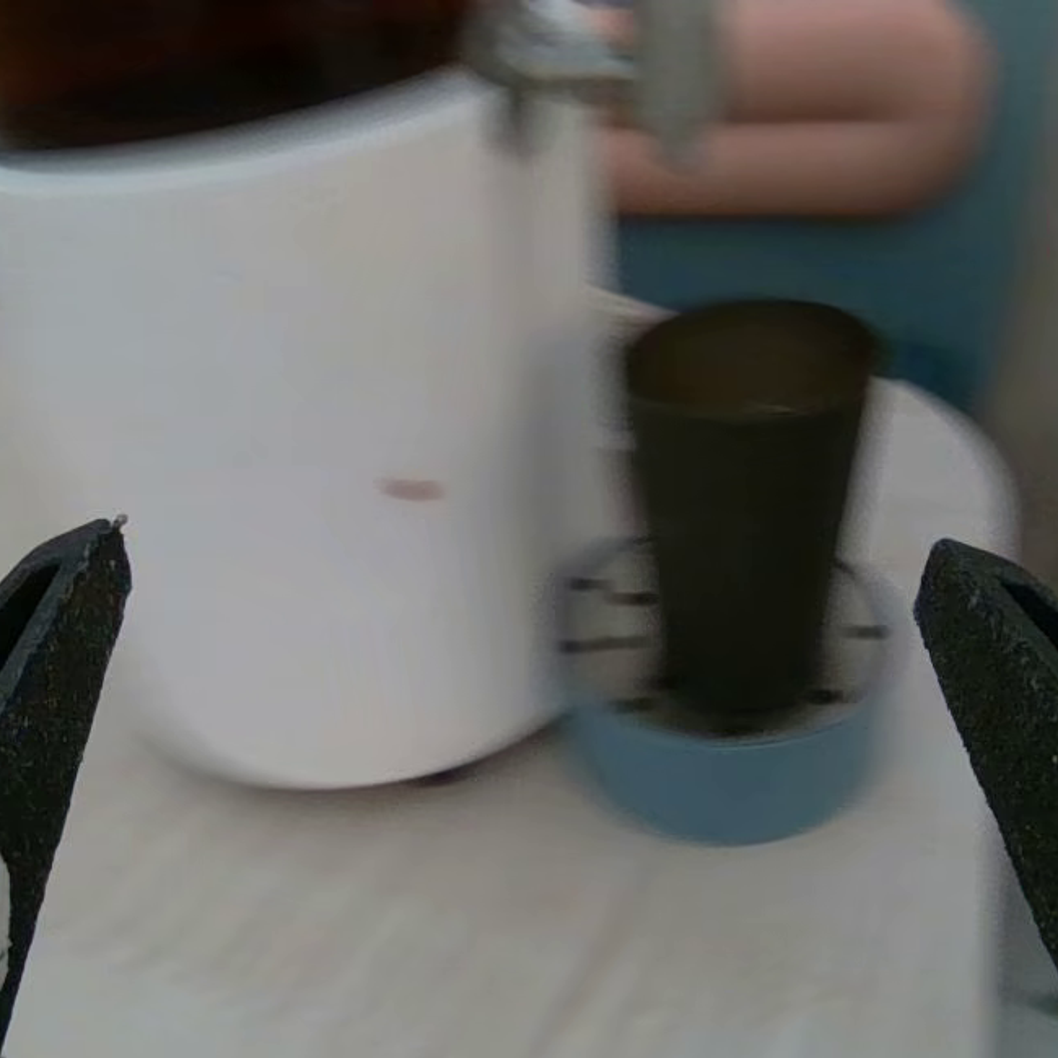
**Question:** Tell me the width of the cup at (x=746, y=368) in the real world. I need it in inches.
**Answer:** 2.4 inches.

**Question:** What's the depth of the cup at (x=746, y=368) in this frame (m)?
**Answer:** 0.341 meters.

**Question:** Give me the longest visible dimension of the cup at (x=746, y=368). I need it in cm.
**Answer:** 13.5 centimeters.

